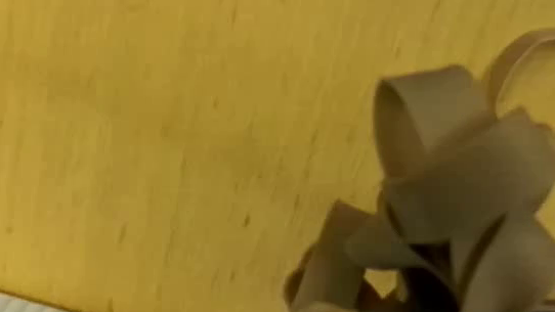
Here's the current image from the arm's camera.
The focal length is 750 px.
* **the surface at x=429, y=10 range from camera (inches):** 9.9
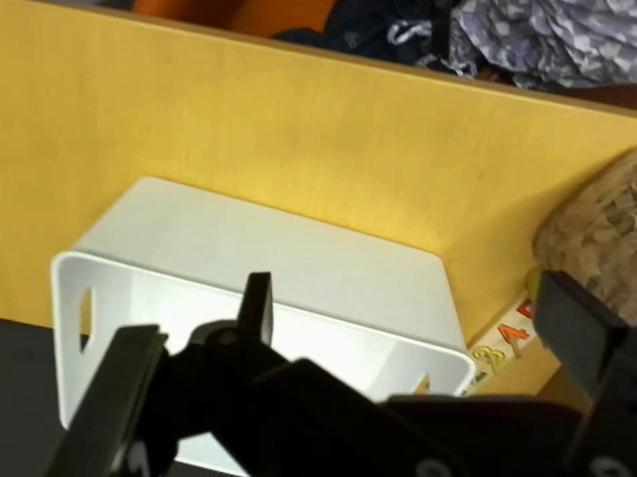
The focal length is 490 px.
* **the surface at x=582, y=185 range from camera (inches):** 19.3
